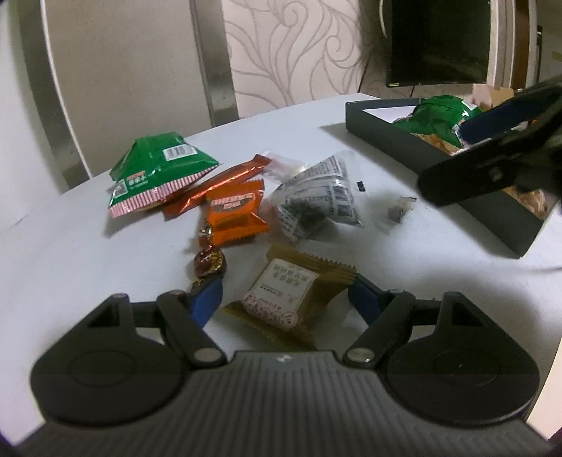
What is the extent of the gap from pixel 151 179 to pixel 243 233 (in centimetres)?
10.3

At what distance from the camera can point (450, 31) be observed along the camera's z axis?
2.026ft

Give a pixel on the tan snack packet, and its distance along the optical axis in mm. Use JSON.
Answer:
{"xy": [289, 295], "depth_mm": 132}

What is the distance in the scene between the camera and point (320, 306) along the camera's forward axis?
0.14 meters

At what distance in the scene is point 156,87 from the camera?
0.39 m

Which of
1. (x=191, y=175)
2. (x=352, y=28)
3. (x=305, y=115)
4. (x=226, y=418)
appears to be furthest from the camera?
(x=352, y=28)

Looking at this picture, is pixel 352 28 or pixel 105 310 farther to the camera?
pixel 352 28

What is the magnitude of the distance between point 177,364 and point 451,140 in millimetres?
316

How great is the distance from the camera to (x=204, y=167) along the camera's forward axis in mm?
234

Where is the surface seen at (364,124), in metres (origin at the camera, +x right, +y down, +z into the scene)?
(0.105, -0.123, 0.316)

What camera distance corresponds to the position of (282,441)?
35 mm

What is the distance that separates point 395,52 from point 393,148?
50.8 centimetres

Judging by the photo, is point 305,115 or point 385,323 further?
point 305,115

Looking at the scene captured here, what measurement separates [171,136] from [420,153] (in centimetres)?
26.2

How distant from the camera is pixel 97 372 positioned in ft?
0.14

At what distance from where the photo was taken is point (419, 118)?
0.929 feet

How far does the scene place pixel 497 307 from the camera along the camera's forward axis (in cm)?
12.6

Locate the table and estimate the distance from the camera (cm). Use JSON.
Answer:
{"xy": [70, 253], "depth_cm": 20.6}

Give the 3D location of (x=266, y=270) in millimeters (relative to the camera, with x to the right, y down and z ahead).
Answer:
(-10, 30, 146)
